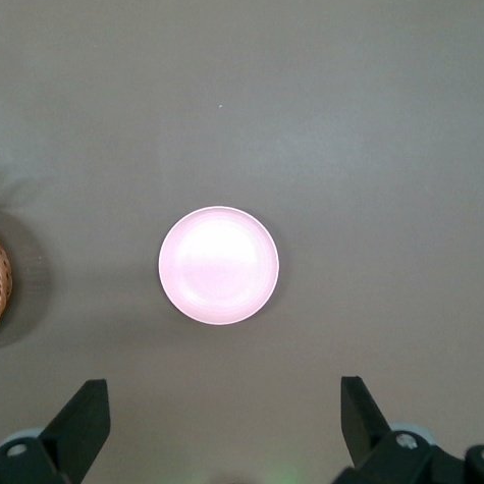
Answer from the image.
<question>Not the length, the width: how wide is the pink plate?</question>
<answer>19.7cm.</answer>
